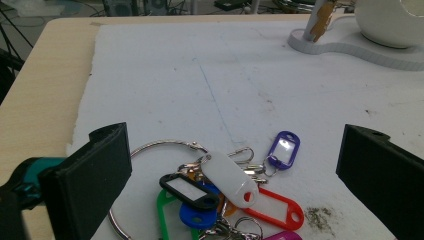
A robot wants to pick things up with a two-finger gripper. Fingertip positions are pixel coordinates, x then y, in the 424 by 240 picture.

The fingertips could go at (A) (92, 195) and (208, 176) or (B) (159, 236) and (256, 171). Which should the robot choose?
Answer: B

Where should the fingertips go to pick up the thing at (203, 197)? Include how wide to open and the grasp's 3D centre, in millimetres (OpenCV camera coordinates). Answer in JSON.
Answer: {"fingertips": [[151, 226], [259, 169]], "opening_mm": 90, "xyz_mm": [-1, 54, 157]}

